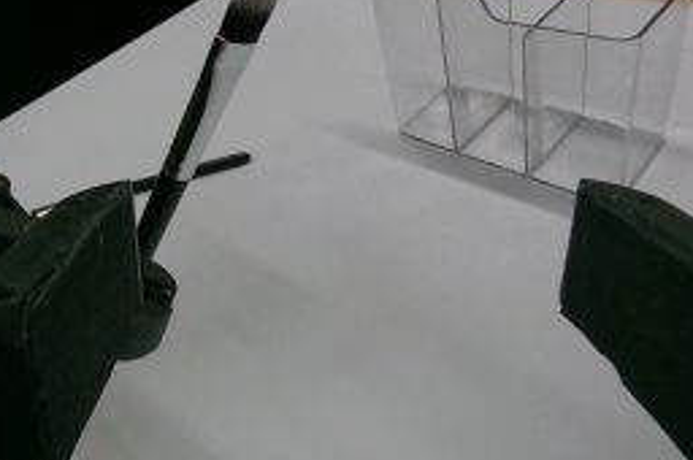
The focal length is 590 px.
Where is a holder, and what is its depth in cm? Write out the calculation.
Position in the image: (534, 66)
Edges: (385, 52), (677, 63)
Apparent span = sqrt((677 - 385)^2 + (63 - 52)^2) = 292 px
True span ≈ 13.1 cm
Depth = focal length * true span / apparent span = 590 * 13.1 / 292 = 26.5 cm
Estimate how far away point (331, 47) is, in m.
0.452
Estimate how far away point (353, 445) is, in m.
0.214
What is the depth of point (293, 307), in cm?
27.0
